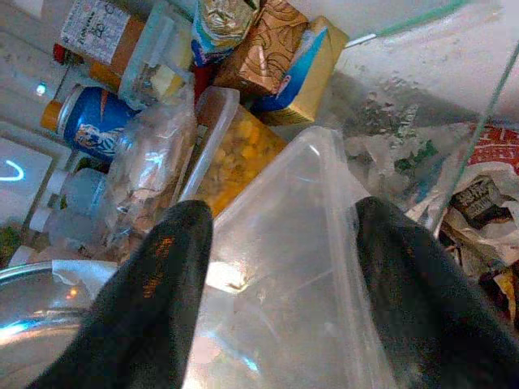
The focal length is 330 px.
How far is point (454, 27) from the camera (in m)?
0.176
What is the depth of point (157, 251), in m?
0.068
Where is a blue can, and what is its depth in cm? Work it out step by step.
Pixel: (92, 119)
Edge pixels: (78, 149), (109, 92)
Size in pixels = √((109 - 78)² + (149 - 92)²) = 65 px
Physical size ≈ 6.7 cm
Depth = focal length × physical size / size in pixels = 330 × 6.7 / 65 = 34.0 cm
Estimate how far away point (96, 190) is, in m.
0.343
